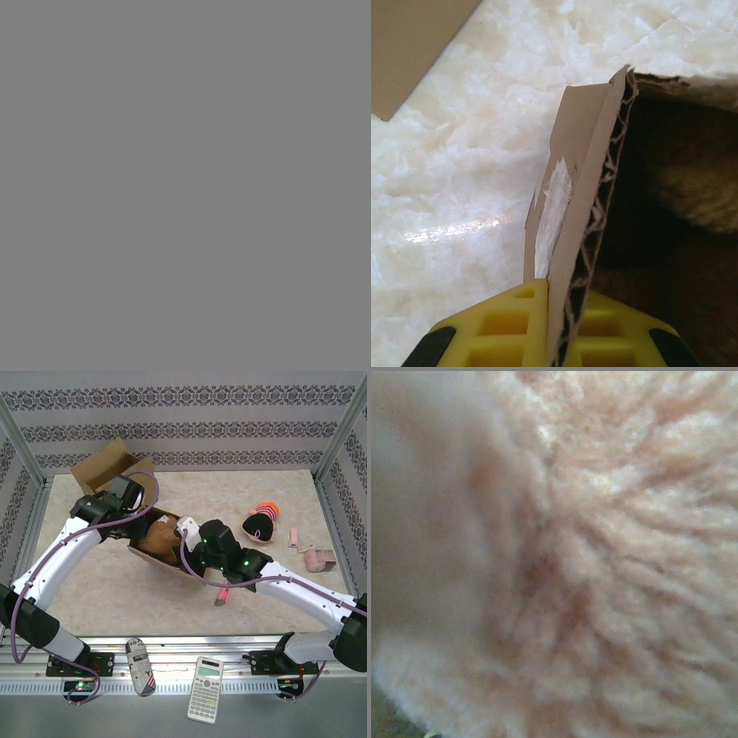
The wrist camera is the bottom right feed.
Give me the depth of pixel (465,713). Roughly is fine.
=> 7 centimeters
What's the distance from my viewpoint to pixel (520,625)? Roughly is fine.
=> 6 centimeters
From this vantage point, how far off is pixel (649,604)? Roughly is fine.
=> 6 centimeters
